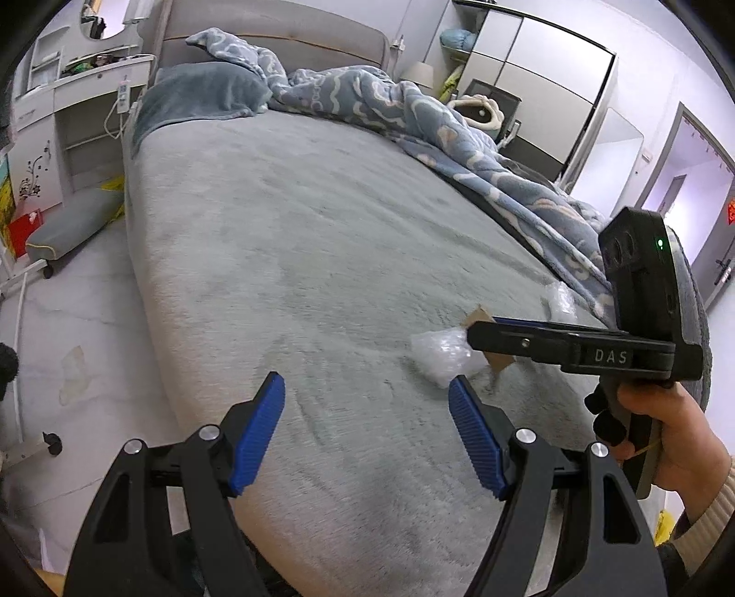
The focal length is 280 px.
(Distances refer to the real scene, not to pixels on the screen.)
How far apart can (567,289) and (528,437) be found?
0.960 ft

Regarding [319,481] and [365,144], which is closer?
[319,481]

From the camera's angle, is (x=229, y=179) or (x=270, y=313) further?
(x=229, y=179)

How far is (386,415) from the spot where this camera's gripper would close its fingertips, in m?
0.039

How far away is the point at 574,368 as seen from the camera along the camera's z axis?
108mm

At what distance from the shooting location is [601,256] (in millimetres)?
338

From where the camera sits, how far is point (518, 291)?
0.294 m

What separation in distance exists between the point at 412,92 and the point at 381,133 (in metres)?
0.188

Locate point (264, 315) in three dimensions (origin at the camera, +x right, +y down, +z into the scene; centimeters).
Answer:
(-6.8, 0.8, 18.3)

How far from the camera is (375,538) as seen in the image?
106 mm

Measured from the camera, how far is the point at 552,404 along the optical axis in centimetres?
18.5

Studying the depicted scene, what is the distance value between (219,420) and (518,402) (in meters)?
0.204

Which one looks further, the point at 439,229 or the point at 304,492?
the point at 439,229

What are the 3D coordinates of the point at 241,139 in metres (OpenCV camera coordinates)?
(-0.229, -0.304, 0.422)

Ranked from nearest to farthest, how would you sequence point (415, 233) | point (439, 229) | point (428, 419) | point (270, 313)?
point (428, 419) < point (270, 313) < point (415, 233) < point (439, 229)

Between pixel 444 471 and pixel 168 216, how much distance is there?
0.340 m

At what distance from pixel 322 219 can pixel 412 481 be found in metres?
0.244

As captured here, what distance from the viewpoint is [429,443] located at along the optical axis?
144 mm

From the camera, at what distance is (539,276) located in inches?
13.14

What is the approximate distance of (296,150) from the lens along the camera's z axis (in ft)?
1.404

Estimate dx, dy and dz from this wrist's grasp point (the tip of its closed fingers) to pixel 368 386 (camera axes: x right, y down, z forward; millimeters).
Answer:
(2, 15, 34)

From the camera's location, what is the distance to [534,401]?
0.183m

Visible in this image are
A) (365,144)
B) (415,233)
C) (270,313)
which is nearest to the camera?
(270,313)

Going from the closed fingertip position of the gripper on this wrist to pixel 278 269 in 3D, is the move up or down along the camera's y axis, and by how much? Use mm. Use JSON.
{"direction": "up", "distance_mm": 61}

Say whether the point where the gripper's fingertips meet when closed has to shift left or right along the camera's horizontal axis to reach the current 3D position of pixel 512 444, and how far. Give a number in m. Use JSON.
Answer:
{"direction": "right", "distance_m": 0.045}

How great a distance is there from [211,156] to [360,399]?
1.327 ft

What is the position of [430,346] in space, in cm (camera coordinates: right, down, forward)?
(4.0, 2.6, 16.9)
